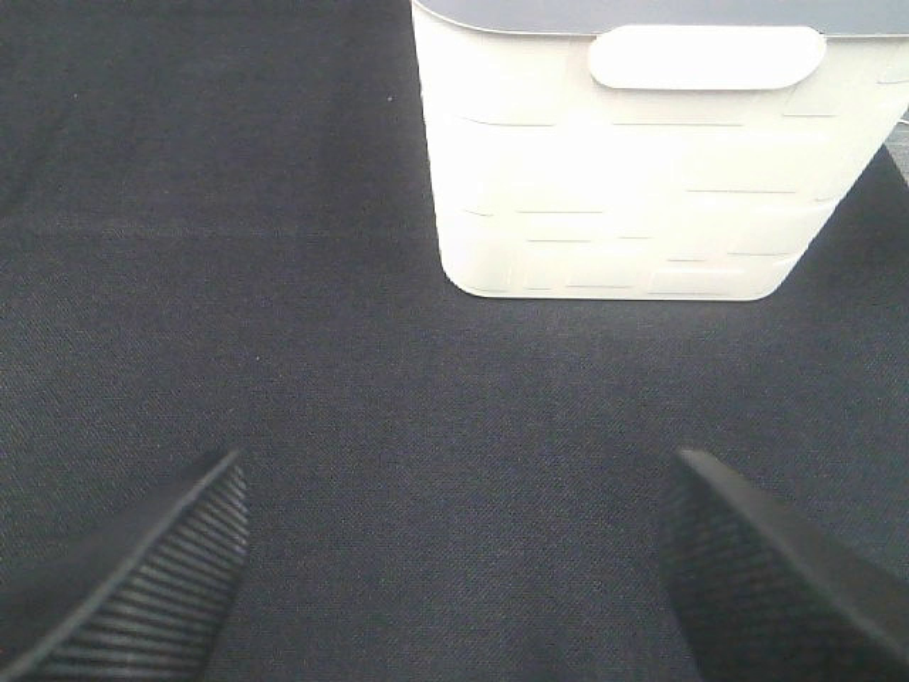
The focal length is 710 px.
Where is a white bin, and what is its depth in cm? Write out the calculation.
Position in the image: (610, 186)
Edge pixels: (428, 150), (877, 150)
Size in the image = 877 - 428 = 449 px
True size ≈ 20.1 cm
Depth = focal length × true size / size in the image = 710 × 20.1 / 449 = 31.8 cm
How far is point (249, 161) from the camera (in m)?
0.49
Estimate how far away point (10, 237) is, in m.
0.44
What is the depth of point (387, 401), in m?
0.37
